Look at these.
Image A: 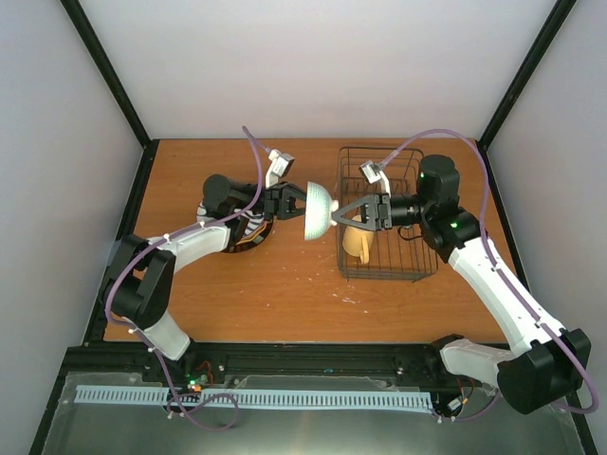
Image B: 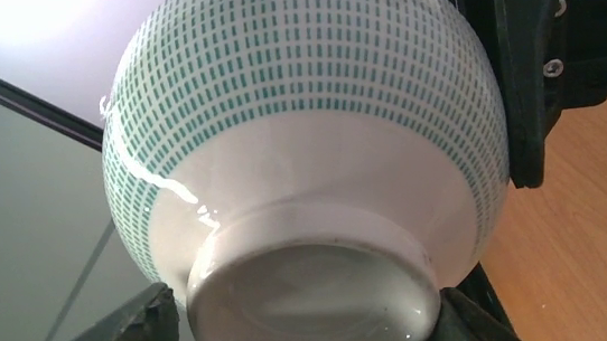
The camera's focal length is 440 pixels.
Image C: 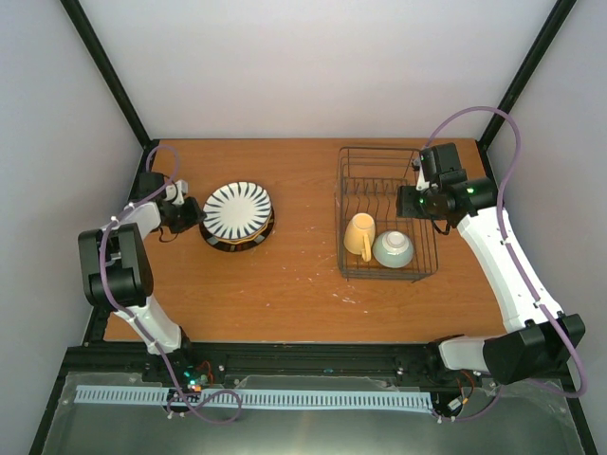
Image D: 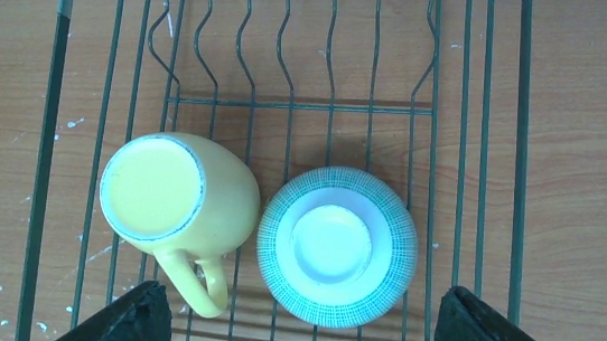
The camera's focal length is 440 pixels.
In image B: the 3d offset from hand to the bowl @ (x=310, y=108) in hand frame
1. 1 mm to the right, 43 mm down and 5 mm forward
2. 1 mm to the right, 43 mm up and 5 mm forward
2
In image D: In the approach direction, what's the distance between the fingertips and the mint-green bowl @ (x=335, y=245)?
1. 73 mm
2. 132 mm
2
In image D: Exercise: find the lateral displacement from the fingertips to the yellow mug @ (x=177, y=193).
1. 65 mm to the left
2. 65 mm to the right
1
